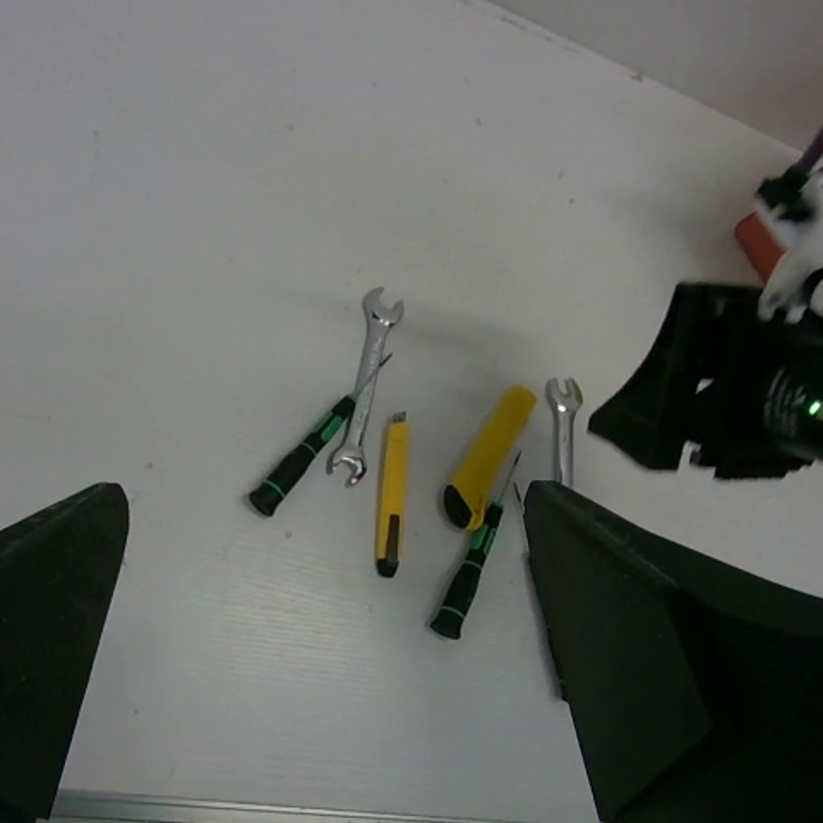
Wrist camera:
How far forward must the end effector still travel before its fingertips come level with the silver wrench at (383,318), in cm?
27.1 cm.

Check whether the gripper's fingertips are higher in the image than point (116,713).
Yes.

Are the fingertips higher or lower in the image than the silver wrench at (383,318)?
Lower.

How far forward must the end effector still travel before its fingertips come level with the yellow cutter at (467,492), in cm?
16.0 cm.

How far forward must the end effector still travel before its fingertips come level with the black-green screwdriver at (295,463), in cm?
15.4 cm.

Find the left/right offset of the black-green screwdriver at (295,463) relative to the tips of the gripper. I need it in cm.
Left by 2.7 cm.

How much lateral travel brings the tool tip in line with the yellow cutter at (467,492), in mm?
Right by 82 mm.

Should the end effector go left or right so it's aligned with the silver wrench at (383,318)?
Right.

